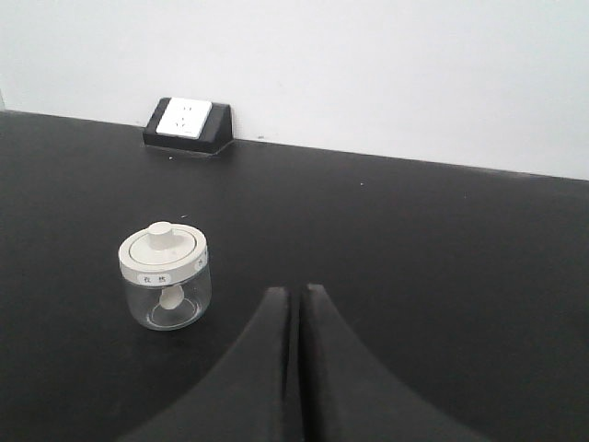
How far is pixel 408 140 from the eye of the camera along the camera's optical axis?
0.804 metres

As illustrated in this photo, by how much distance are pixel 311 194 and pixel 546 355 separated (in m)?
0.376

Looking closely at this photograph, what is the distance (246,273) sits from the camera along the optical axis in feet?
1.727

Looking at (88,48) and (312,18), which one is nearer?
(312,18)

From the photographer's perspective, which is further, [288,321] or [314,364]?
[288,321]

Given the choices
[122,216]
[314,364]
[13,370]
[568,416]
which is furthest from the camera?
[122,216]

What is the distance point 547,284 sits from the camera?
0.515 metres

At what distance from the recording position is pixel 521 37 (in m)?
0.680

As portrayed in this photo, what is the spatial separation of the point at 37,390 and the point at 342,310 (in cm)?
28.6

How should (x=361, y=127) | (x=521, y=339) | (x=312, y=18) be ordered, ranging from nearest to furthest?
(x=521, y=339)
(x=312, y=18)
(x=361, y=127)

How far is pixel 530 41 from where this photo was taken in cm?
68.0

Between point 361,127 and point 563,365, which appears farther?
point 361,127

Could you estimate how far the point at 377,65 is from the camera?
29.85 inches

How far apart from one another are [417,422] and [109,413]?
14.64 inches

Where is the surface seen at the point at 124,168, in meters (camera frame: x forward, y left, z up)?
(0.776, 0.290, 0.067)

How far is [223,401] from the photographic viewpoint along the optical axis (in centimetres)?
6.8

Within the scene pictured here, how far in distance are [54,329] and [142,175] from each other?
1.148 ft

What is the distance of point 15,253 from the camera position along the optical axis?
1.833 ft

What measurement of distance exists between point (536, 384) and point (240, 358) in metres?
0.403

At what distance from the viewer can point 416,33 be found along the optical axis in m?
0.718

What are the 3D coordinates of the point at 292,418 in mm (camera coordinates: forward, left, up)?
(364, 2, -170)

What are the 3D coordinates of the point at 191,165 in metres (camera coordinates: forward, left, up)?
(0.788, 0.179, 0.073)

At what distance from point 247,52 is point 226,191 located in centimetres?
27.7
